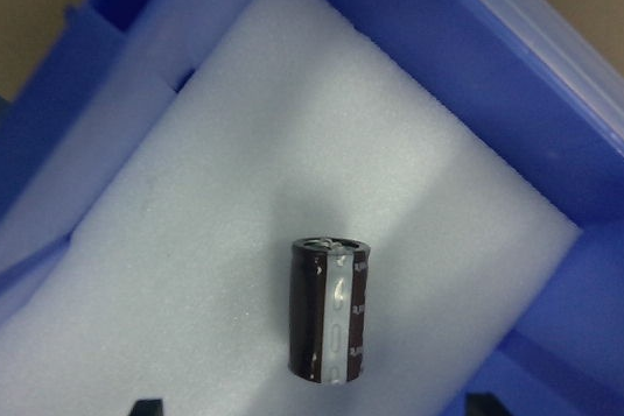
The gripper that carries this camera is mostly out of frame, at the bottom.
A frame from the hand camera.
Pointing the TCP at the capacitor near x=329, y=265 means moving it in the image up.
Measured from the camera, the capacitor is 211 millimetres away.
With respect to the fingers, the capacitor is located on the right.
